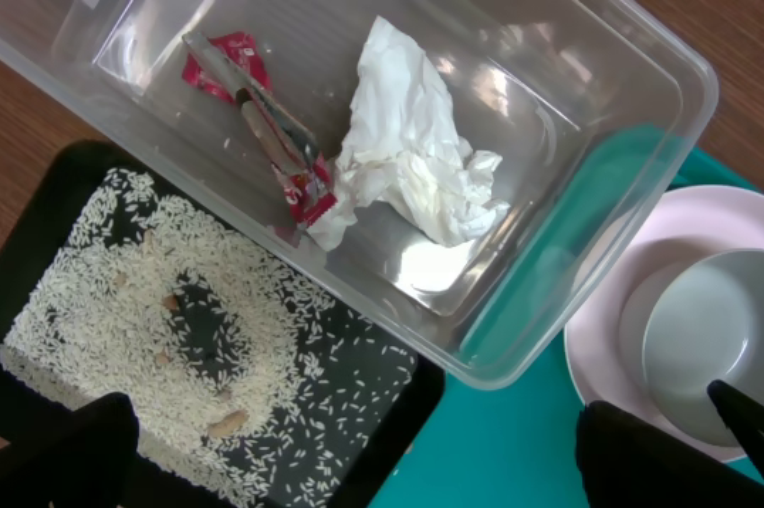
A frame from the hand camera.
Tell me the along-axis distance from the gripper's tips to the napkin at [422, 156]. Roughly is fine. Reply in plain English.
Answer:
Depth-wise, along the approach, the napkin at [422, 156] lies in front of the fingers by 19 cm.
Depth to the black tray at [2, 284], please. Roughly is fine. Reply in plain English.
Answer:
The z-distance from the camera to the black tray at [2, 284] is 30 cm.
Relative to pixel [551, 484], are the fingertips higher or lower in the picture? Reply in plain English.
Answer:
The fingertips are higher in the picture.
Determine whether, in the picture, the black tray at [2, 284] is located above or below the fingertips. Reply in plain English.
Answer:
The black tray at [2, 284] appears above the fingertips in the picture.
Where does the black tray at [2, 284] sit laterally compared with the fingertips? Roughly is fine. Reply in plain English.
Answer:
Compared with the fingertips, the black tray at [2, 284] sits off to the side by 23 cm left.
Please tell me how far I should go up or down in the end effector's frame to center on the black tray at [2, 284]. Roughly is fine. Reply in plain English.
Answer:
In the tool frame, the vertical correction needed to align with the black tray at [2, 284] is 7 cm down.
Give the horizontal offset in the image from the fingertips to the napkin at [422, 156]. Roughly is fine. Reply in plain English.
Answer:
Centering the tool tip on the napkin at [422, 156] calls for a sideways translation of 4 cm right.
